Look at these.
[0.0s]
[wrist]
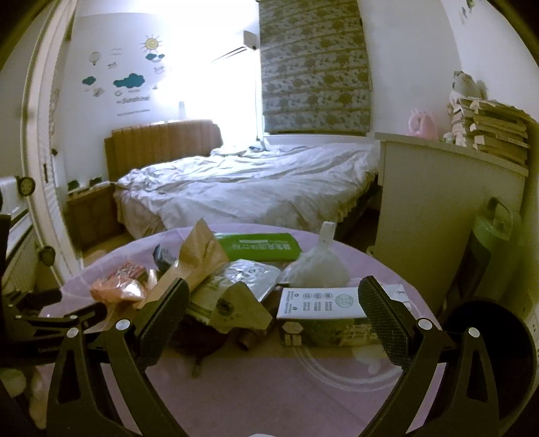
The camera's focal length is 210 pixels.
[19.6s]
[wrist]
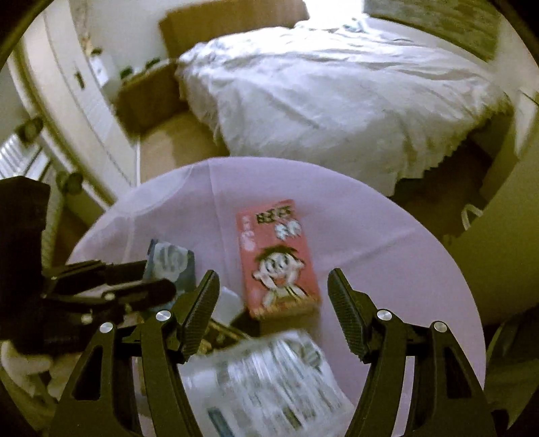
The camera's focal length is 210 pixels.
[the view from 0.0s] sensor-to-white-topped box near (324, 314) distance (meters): 0.16
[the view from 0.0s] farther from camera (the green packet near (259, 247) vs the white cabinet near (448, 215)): white cabinet
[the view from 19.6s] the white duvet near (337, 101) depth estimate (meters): 0.40
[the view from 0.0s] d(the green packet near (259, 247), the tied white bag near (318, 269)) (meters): 0.10
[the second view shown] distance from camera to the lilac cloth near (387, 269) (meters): 0.16
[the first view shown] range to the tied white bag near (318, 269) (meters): 0.22
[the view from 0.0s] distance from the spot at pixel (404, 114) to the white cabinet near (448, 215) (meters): 1.33
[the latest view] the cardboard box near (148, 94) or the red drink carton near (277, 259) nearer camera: red drink carton
